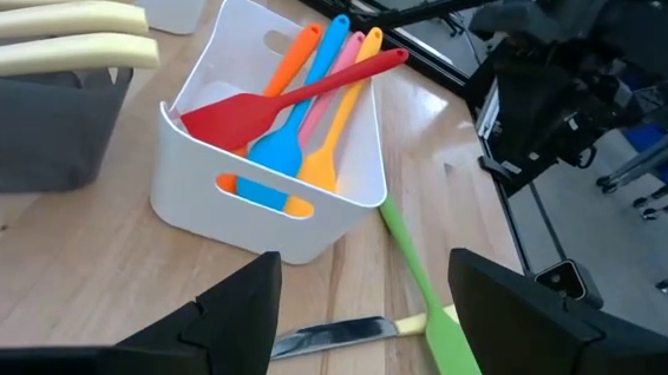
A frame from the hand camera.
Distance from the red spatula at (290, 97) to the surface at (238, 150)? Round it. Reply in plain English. In the real scene, the surface at (238, 150) and the red spatula at (290, 97) are separated by 2 in, point to point.
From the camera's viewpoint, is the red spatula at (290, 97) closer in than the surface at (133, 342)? No.
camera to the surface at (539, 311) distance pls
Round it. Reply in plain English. In camera coordinates, the surface at (539, 311) has a depth of 3 in.
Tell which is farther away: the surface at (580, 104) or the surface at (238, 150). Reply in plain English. Depth comparison of the surface at (580, 104) and the surface at (238, 150): the farther is the surface at (580, 104).
